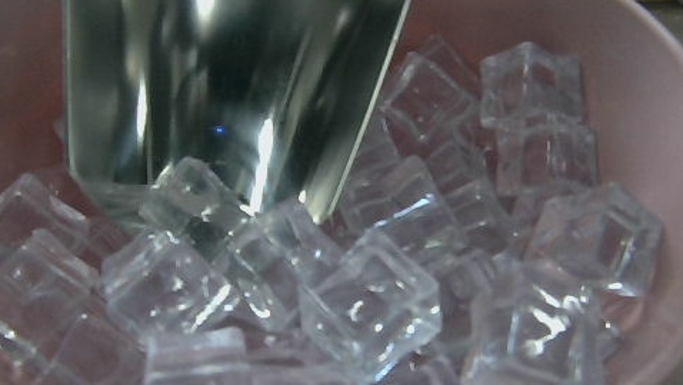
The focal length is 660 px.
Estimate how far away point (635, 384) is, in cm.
12.6
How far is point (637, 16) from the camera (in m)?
0.19
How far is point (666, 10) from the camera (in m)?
0.35
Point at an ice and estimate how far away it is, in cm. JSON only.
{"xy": [597, 234], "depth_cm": 16.3}
